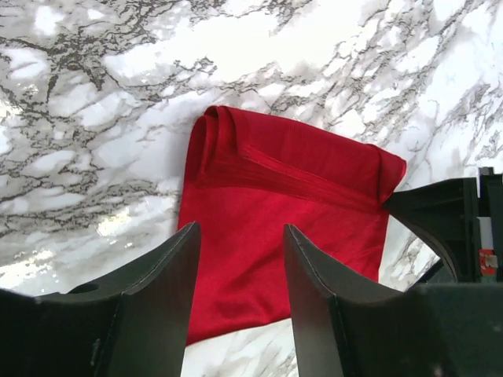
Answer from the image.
**How far in front of the tool tip does the cloth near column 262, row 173 sit along the approach axis, ignoring sideways offset? (Unit: cm) Tell me briefly.**
7.8 cm more.

**In the left-right direction, how far is the cloth from the fingers? (Unit: cm) Tell me briefly.**
1.3 cm right.

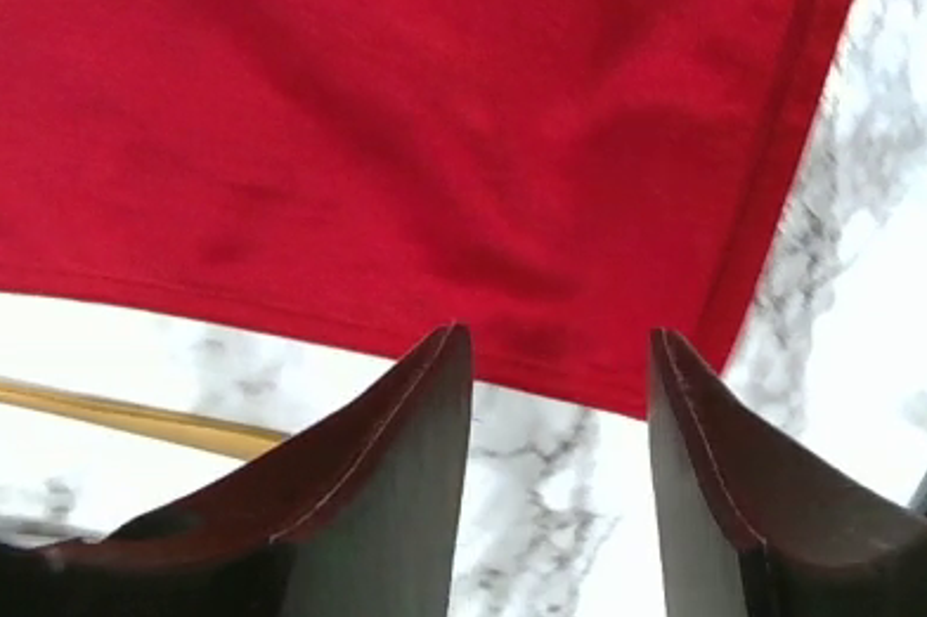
**How far in front of the tool tip does the cloth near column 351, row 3 sit along the approach axis, ignoring sideways offset? (Unit: cm) Tell me briefly.**
8.1 cm more.

**In the left-right direction, how far is the cloth from the fingers? (Unit: cm) Tell me briefly.**
4.4 cm left.

